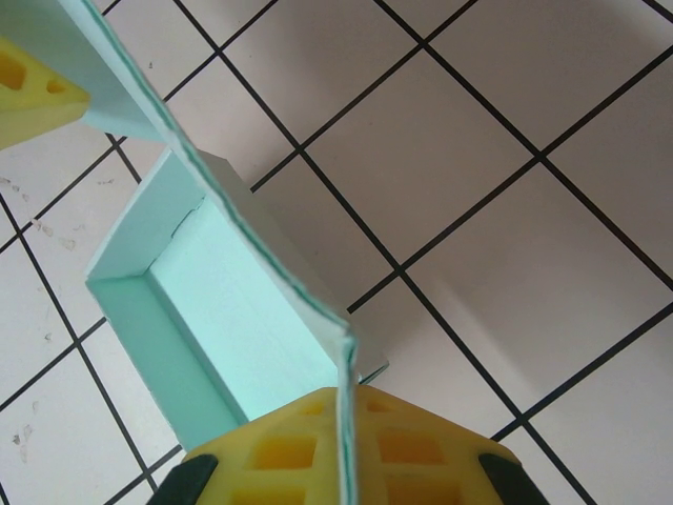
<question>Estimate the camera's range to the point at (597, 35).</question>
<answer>The camera sees the point at (597, 35) at a depth of 23 cm.</answer>
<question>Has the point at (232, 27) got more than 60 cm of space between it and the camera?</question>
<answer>nope</answer>
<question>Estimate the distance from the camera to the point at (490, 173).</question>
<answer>The point at (490, 173) sits 23 cm from the camera.</answer>
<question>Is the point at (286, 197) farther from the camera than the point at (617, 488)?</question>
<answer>yep</answer>
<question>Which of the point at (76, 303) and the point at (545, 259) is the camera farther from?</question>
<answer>Comparing the point at (76, 303) with the point at (545, 259), the object at greater depth is the point at (76, 303).</answer>
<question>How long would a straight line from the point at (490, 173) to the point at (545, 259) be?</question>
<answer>The distance separating the point at (490, 173) and the point at (545, 259) is roughly 6 cm.</answer>
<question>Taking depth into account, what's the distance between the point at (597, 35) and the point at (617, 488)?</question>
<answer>The point at (597, 35) and the point at (617, 488) are 24 cm apart.</answer>
